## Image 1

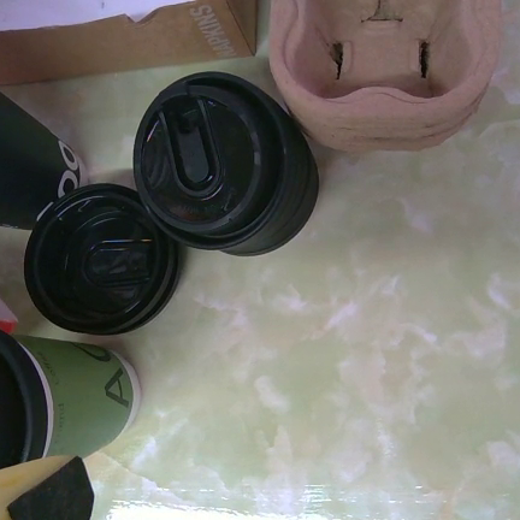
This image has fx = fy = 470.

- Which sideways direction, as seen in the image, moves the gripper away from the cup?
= right
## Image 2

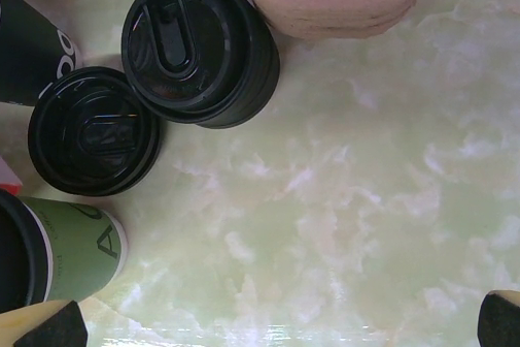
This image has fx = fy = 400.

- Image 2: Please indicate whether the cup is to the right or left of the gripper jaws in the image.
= left
